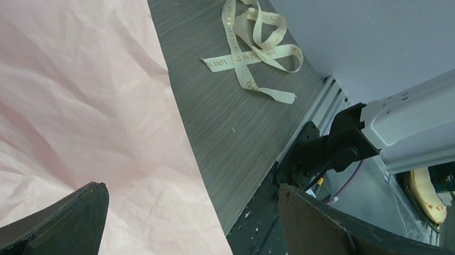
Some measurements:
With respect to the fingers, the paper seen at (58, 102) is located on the left.
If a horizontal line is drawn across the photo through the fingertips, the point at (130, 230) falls below it.
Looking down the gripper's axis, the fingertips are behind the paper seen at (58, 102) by 128 mm.
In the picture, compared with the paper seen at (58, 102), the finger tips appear lower.
